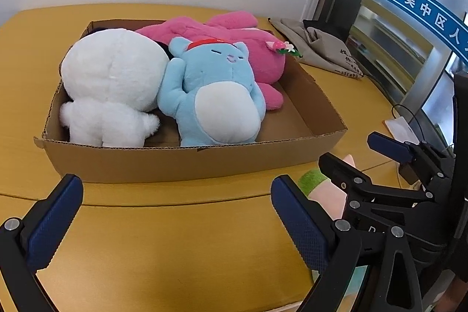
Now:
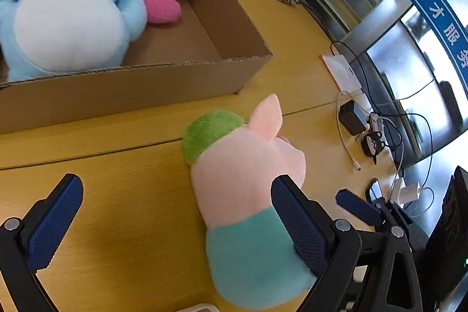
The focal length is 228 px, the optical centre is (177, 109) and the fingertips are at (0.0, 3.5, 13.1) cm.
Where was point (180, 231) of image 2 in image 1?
[290, 252]
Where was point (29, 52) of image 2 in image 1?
[207, 128]
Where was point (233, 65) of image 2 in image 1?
[324, 138]
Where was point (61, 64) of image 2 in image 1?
[226, 138]
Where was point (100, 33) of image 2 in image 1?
[250, 119]
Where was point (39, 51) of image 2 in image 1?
[216, 129]
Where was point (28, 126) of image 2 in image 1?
[194, 177]
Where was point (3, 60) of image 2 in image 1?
[176, 130]
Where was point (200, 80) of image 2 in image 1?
[304, 150]
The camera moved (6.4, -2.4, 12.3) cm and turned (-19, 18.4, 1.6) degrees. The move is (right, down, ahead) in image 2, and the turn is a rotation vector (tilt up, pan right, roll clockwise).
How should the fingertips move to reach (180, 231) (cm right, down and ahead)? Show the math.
In image 1: (290, 252)
Lens distortion: too large to triangulate
Depth ≈ 19.3 cm
Right of the camera ≈ 0.3 cm
Down from the camera ≈ 11.5 cm
From the fingertips = (right, down, depth) - fingertips = (0.3, 11.5, 19.3) - (0.0, 3.5, 13.1) = (0.3, 8.0, 6.2) cm
Between the fingers? no
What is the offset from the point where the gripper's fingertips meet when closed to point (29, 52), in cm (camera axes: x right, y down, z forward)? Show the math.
In image 1: (207, 128)
Lens distortion: too large to triangulate
Depth ≈ 14.7 cm
Right of the camera ≈ -11.6 cm
Down from the camera ≈ -4.5 cm
From the fingertips = (right, down, depth) - fingertips = (-11.6, -4.5, 14.7) - (0.0, 3.5, 13.1) = (-11.6, -8.0, 1.6) cm
Between the fingers? no
